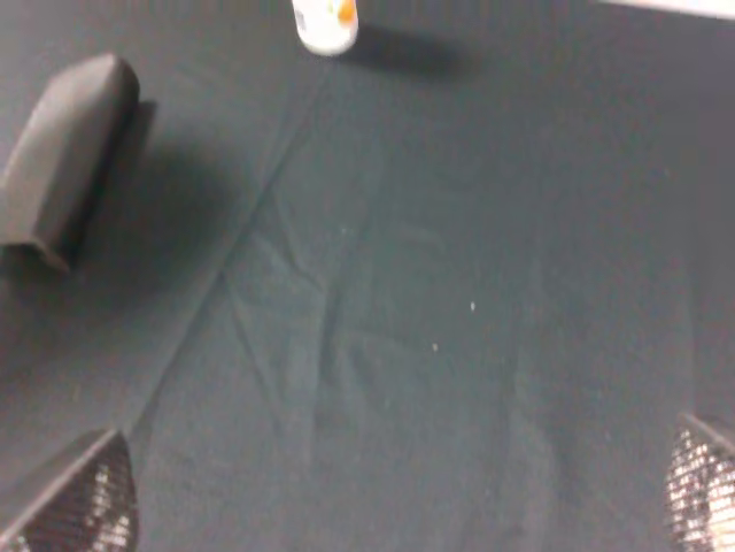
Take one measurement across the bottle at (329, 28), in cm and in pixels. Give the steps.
Actual size: about 5.0 cm
Endpoints: (298, 28), (357, 28)
Size in pixels = 357 - 298 = 59 px
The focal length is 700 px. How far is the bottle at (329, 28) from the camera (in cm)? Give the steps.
Depth = focal length * actual size / size in pixels = 700 * 5.0 / 59 = 59.3 cm
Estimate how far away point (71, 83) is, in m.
0.55
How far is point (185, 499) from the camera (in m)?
0.40
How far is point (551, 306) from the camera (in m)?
0.46
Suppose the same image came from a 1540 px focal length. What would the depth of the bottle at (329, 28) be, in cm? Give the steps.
Depth = focal length * actual size / size in pixels = 1540 * 5.0 / 59 = 130.5 cm
